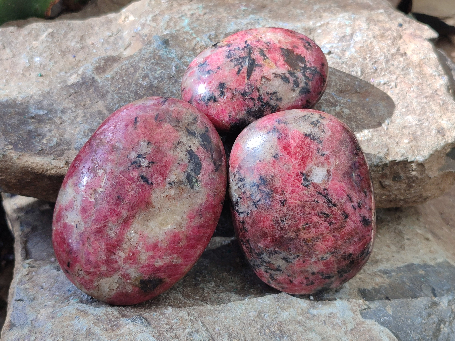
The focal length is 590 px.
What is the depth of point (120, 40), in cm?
28.1
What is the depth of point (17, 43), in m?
0.283
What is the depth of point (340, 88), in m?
0.256
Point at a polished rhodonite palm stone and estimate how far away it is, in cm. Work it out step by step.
Pixel: (139, 201)
Edges: (92, 295), (189, 104)
Size in pixels = √((189 - 92)² + (295 - 104)²) = 214 px
Actual size ≈ 7.0 cm
Distance = focal length × actual size / size in pixels = 590 × 7.0 / 214 = 19.3 cm
